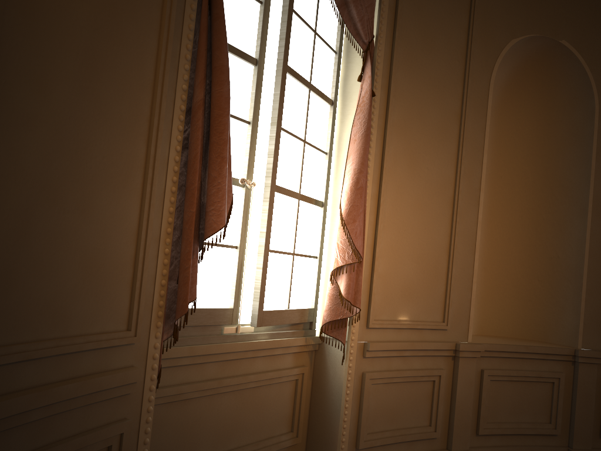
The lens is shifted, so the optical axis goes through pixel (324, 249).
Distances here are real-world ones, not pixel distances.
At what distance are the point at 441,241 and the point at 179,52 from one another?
210 cm

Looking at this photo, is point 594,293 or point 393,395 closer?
point 393,395

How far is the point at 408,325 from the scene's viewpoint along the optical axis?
3268 mm

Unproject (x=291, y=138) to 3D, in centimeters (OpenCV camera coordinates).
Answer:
(-18, -59, 277)

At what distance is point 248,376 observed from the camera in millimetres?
2679

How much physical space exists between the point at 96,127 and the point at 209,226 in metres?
0.53

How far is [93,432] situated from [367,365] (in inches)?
69.4

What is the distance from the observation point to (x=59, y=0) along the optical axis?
55.9 inches

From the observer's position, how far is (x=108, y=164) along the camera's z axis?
165 cm

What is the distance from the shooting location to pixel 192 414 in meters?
2.43

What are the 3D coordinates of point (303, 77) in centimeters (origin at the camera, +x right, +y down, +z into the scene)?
(-11, -94, 284)

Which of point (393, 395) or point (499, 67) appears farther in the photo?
point (499, 67)

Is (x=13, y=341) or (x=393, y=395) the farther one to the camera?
(x=393, y=395)

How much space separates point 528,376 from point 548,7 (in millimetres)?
2687

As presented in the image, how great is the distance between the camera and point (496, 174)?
4203 mm

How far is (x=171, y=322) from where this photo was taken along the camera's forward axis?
6.90ft

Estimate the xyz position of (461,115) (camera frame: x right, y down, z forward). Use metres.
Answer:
(0.92, -0.90, 3.51)

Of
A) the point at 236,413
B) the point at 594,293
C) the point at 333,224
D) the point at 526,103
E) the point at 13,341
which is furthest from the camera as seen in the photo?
the point at 526,103

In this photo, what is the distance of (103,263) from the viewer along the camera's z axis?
5.47 feet

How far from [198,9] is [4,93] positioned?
101cm

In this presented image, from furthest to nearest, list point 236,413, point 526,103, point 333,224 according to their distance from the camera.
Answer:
point 526,103, point 333,224, point 236,413

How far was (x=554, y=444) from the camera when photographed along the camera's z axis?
12.4 feet

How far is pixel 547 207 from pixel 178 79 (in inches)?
127
